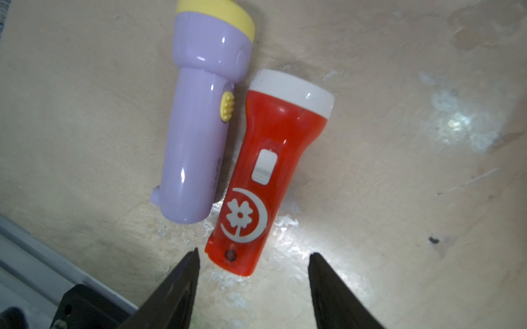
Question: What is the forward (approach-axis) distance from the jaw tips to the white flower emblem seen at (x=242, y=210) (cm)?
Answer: 2.0cm

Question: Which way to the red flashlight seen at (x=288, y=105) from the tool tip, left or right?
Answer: Right

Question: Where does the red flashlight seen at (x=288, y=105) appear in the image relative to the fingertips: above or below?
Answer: Above

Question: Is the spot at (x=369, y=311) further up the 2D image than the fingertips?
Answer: No

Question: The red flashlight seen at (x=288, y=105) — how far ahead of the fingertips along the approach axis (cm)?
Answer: 2.8cm

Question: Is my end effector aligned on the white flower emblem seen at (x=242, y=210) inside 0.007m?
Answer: No

